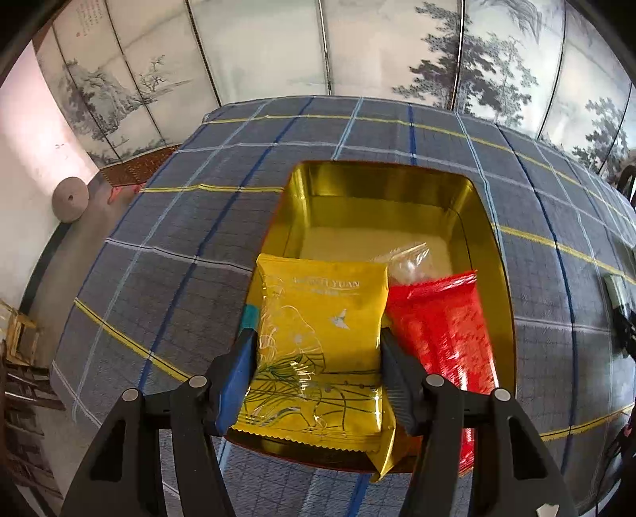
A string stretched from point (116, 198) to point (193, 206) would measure 207.0 centimeters.
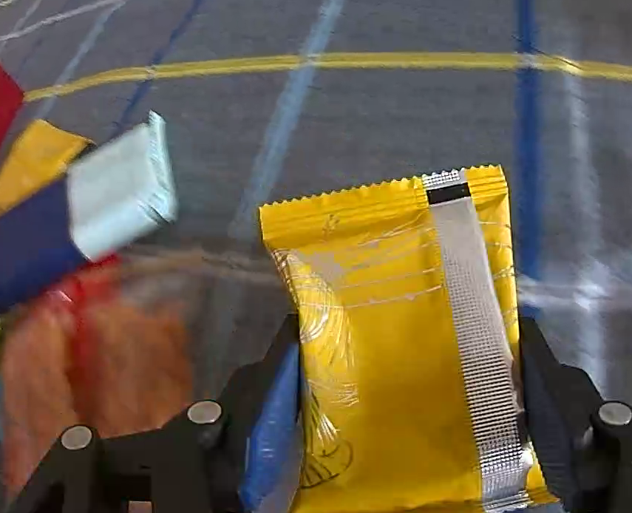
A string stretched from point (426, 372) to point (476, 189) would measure 5.2 centimeters.
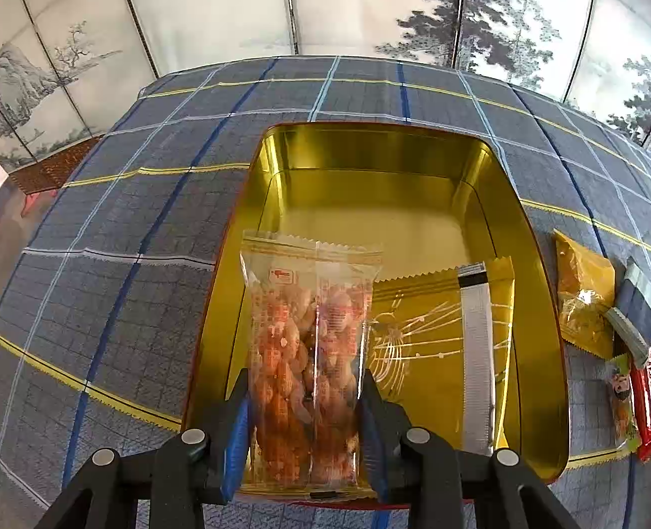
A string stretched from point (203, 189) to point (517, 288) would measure 25.7 centimeters.
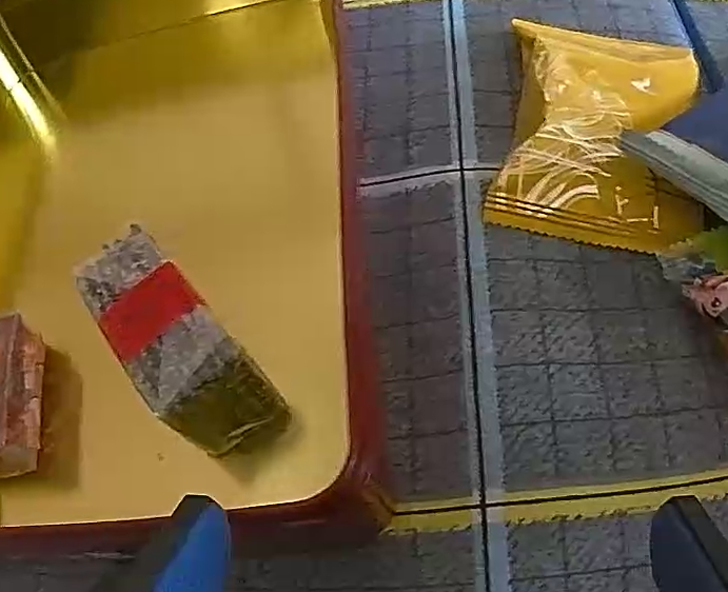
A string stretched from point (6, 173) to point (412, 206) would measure 18.4 centimeters.
